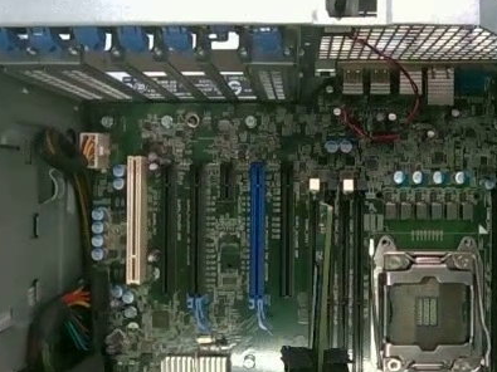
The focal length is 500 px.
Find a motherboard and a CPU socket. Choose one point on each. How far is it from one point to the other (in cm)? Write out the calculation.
Motherboard: at (386, 234), depth ≈ 34.0 cm
CPU socket: at (428, 326), depth ≈ 33.6 cm
Difference across the image ≈ 6.8 cm
Depth difference = 34.0 − 33.6 = 0.4 cm
Distance = √(difference across the image² + depth difference²) = √(6.8² + 0.4²) = 6.8 cm
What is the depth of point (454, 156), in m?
0.341
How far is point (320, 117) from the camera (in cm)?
34.3
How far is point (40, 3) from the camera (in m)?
0.193
